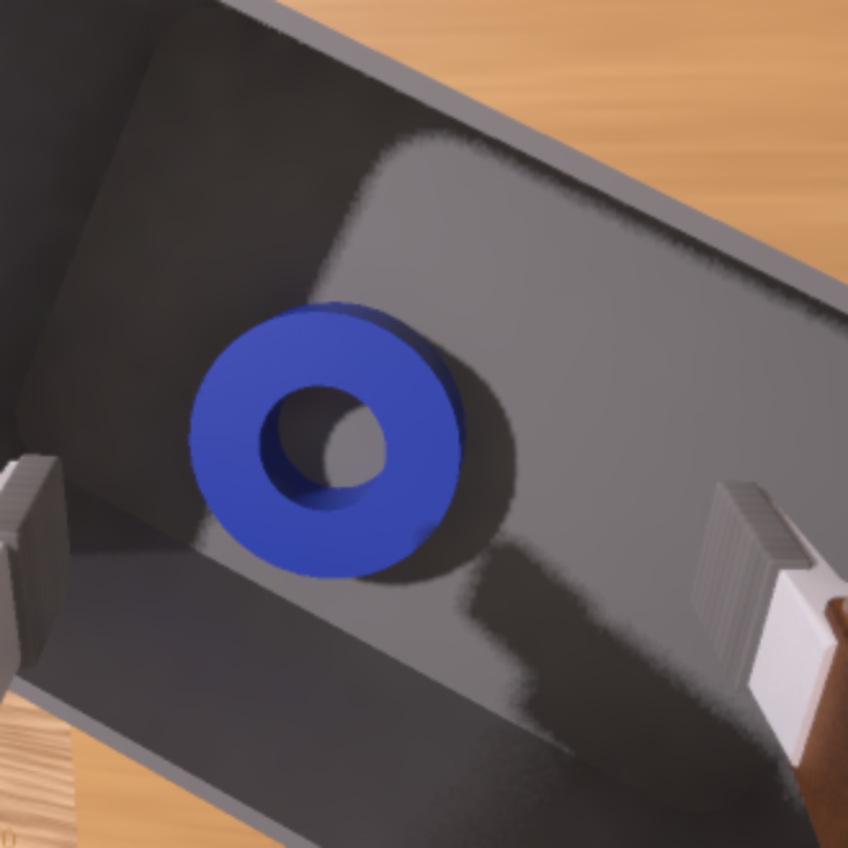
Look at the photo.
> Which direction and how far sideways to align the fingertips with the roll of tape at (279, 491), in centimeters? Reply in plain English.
Relative to the jaws, the side-to-side position of the roll of tape at (279, 491) is 2.4 centimeters left.
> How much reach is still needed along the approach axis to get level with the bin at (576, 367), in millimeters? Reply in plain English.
Along where the gripper points, the separation between its tips and the bin at (576, 367) is 82 millimeters.
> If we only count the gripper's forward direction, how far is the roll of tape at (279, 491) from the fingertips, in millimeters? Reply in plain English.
Only counting the approach direction, the roll of tape at (279, 491) is forward of the fingertip plane by 70 millimeters.
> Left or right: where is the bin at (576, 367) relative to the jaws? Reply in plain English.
Relative to the gripper, the bin at (576, 367) is on the right.
